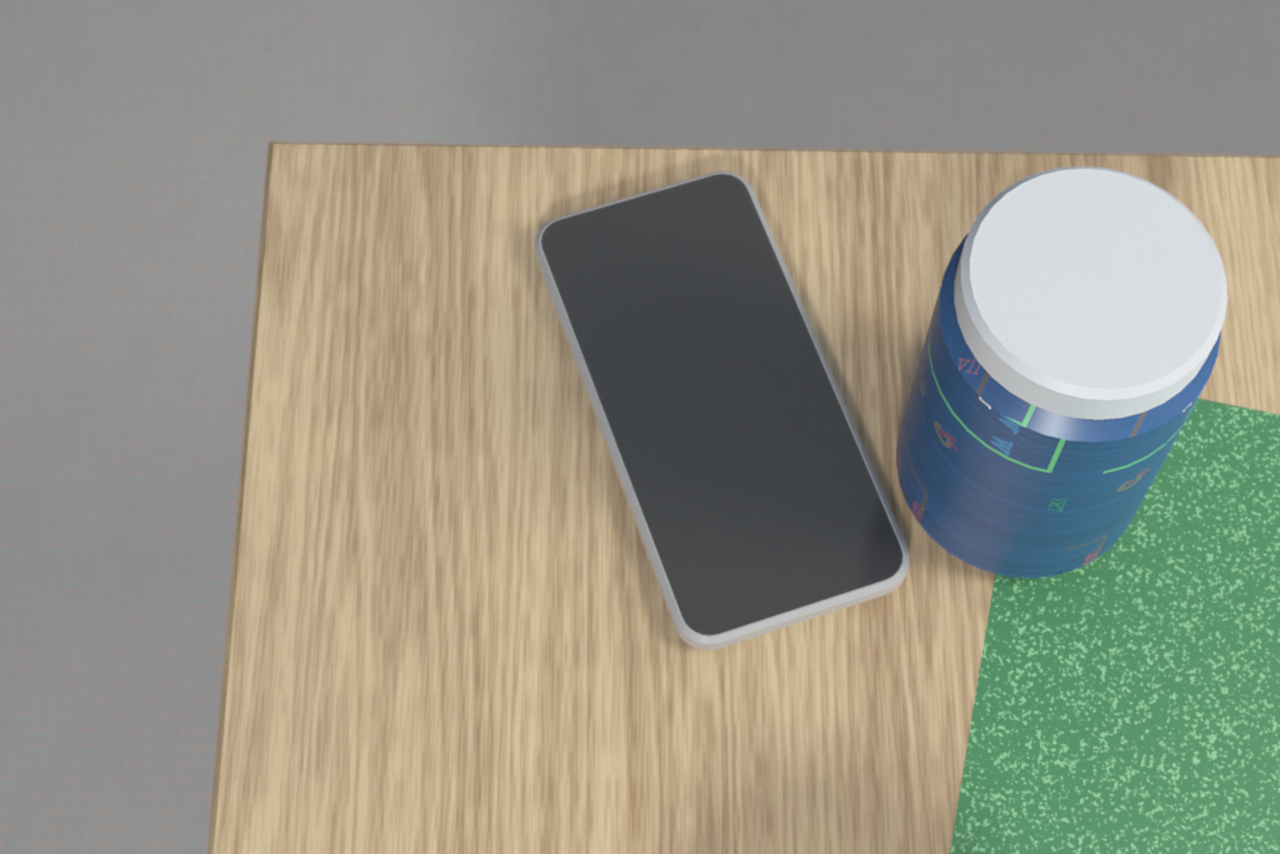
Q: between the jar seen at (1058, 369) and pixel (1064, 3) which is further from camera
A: pixel (1064, 3)
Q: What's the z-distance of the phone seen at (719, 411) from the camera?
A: 67.6 cm
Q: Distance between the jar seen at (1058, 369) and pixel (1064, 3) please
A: 105.7 cm
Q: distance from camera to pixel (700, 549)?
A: 65.7 cm
